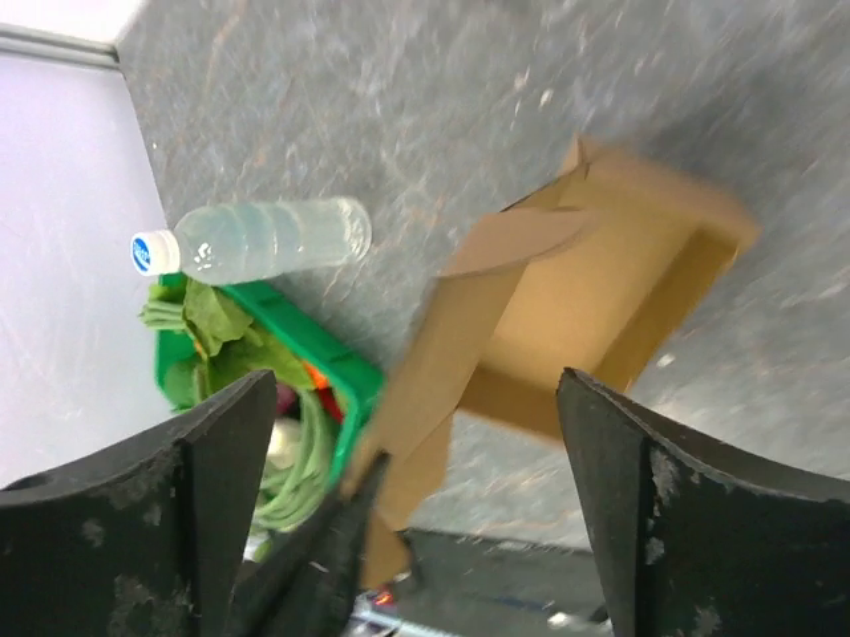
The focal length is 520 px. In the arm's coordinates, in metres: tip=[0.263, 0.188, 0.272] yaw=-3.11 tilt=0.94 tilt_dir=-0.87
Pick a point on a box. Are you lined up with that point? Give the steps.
Box: at (579, 278)
Going straight down, the gripper lands at: (659, 290)
Gap right in the picture ≈ -0.050 m
Gap up in the picture ≈ 0.005 m
Picture right, in the arm's axes = (cos(yaw), sin(yaw)) = (cos(-3.11), sin(-3.11)) = (-1.000, -0.032)
Picture up, in the arm's axes = (-sin(yaw), cos(yaw)) = (0.032, -1.000)
Move = gap right · picture right + gap up · picture up = -0.050 · (-1.000, -0.032) + 0.005 · (0.032, -1.000) = (0.050, -0.003) m
New position = tip + move = (0.263, 0.188) + (0.050, -0.003) = (0.313, 0.185) m
Length of the move = √(0.050² + (-0.003)²) = 0.050 m
Lined up (within 0.02 m)? 0.050 ≥ 0.02, so no
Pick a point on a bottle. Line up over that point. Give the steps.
Bottle: at (226, 244)
Going straight down, the gripper lands at: (659, 290)
Gap right in the picture ≈ -0.262 m
Gap up in the picture ≈ 0.027 m
Picture right, in the arm's axes = (cos(yaw), sin(yaw)) = (cos(-3.11), sin(-3.11)) = (-1.000, -0.032)
Picture up, in the arm's axes = (-sin(yaw), cos(yaw)) = (0.032, -1.000)
Move = gap right · picture right + gap up · picture up = -0.262 · (-1.000, -0.032) + 0.027 · (0.032, -1.000) = (0.263, -0.019) m
New position = tip + move = (0.263, 0.188) + (0.263, -0.019) = (0.526, 0.169) m
Length of the move = √(0.263² + (-0.019)²) = 0.264 m
Lined up before the move (within 0.02 m)? 0.264 ≥ 0.02, so no
